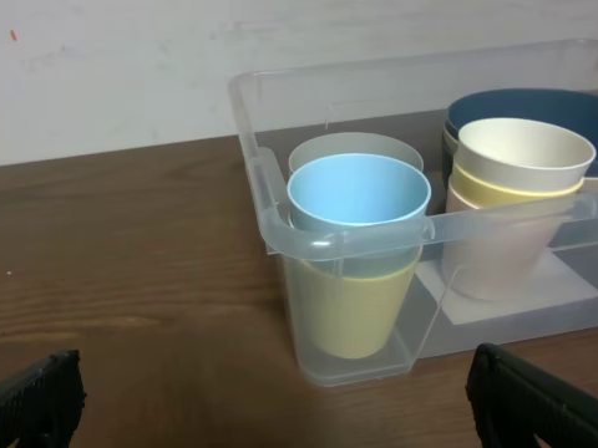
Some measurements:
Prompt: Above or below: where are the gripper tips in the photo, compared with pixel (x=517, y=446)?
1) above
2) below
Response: 1) above

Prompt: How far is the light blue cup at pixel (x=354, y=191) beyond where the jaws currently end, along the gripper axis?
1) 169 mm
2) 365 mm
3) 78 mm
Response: 1) 169 mm

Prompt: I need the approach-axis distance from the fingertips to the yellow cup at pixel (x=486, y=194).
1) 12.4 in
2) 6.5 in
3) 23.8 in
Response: 2) 6.5 in

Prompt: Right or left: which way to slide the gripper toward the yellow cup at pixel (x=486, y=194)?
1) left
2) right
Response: 2) right

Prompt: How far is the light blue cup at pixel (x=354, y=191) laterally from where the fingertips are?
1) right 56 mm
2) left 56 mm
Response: 1) right 56 mm

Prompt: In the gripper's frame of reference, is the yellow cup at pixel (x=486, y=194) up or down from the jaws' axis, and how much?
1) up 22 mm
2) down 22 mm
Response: 2) down 22 mm

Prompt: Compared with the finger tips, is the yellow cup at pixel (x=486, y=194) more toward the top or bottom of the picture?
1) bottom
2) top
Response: 2) top

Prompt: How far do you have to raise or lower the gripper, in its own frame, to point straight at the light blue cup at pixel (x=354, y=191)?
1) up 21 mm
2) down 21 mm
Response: 2) down 21 mm

